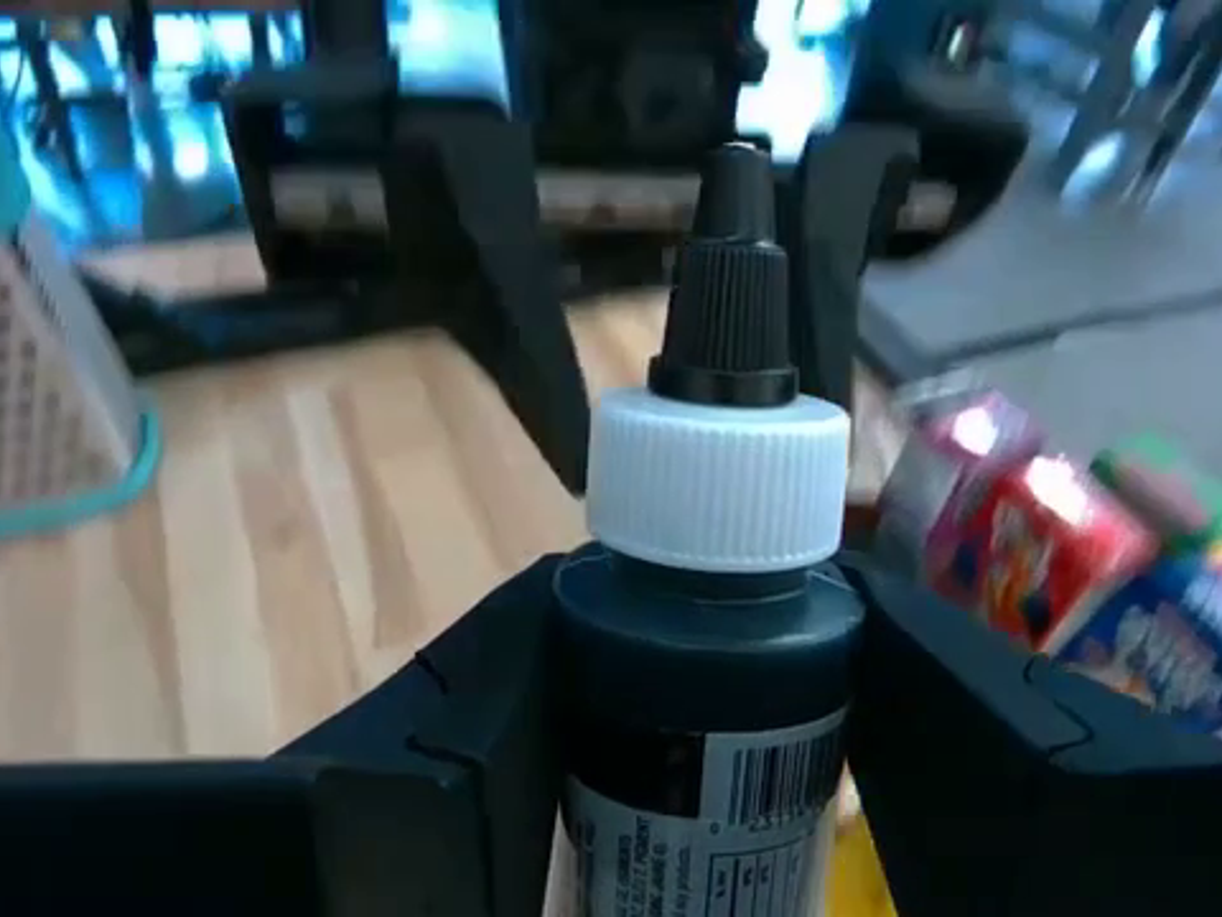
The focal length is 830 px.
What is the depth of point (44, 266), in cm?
44.2
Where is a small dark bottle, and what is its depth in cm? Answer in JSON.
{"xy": [711, 610], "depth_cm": 8.4}
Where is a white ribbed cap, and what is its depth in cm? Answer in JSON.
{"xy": [719, 480], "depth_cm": 8.1}
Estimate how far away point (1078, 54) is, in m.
3.12
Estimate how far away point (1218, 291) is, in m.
2.76
